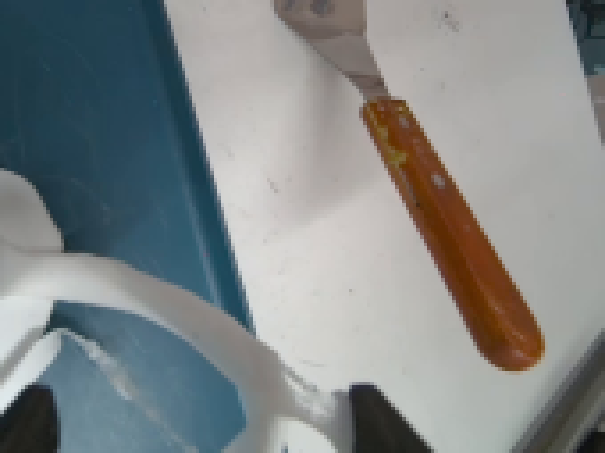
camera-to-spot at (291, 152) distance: 24.3 cm.
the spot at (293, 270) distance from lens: 24.5 cm.
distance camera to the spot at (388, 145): 21.5 cm.
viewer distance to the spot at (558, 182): 42.9 cm.
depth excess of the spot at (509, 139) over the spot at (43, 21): 23.0 cm.
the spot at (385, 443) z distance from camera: 9.2 cm.
